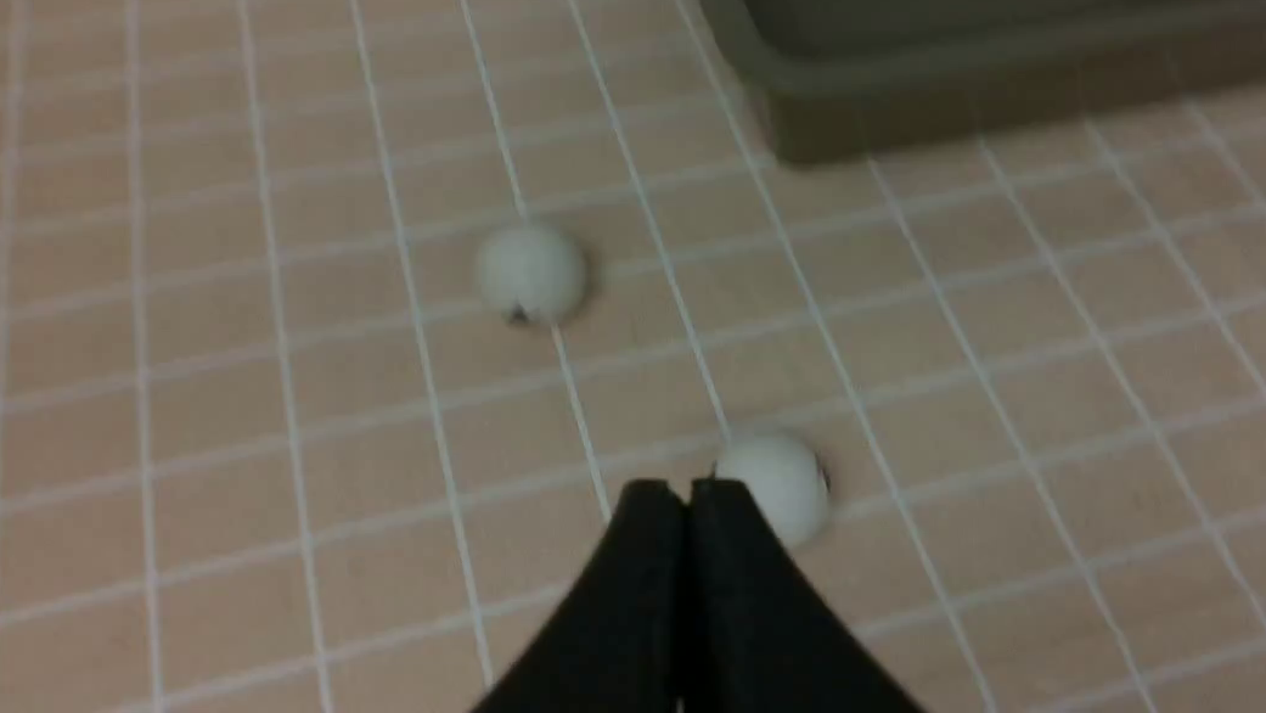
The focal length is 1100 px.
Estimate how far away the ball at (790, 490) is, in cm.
34.2
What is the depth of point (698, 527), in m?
0.10
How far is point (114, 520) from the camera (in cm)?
35.6
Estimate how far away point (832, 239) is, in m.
0.43
